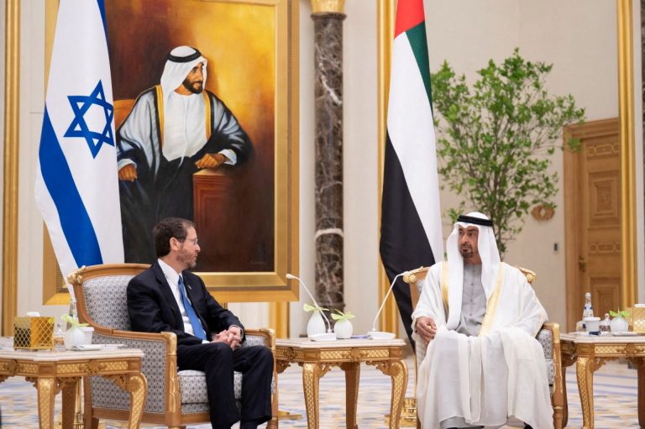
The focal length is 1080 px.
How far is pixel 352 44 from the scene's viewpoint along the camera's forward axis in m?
11.6

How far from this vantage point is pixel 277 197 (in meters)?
8.84

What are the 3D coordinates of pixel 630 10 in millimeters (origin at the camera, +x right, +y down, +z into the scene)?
(2919, -1935, 10258)

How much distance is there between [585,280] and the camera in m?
12.0

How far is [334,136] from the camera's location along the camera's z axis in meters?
11.3

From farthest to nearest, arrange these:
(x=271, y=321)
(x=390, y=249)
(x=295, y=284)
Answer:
(x=271, y=321)
(x=295, y=284)
(x=390, y=249)

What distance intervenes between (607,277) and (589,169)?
4.01 ft

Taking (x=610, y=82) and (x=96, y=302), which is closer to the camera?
(x=96, y=302)

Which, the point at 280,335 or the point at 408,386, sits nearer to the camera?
the point at 408,386

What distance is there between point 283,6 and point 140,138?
1.58 m

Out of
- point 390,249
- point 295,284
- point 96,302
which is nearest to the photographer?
point 96,302

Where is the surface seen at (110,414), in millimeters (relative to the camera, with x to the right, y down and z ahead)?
(-1011, 953, 5156)

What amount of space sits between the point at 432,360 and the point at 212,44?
417cm

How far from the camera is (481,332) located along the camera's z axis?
221 inches

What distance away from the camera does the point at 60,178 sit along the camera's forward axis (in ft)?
19.5

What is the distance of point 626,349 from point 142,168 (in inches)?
160

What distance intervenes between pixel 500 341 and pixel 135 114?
13.0 feet

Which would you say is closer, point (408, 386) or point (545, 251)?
point (408, 386)

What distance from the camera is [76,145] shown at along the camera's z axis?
19.6 feet

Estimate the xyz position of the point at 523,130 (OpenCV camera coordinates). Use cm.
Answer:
(197, -82, 1057)

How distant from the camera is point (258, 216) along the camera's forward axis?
8.97 meters

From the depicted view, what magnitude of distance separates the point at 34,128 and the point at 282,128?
232 cm

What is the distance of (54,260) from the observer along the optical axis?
24.6 feet
